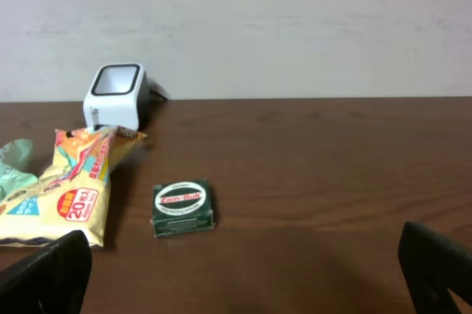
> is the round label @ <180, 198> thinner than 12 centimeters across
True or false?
True.
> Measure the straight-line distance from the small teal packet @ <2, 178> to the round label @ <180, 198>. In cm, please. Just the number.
21.1
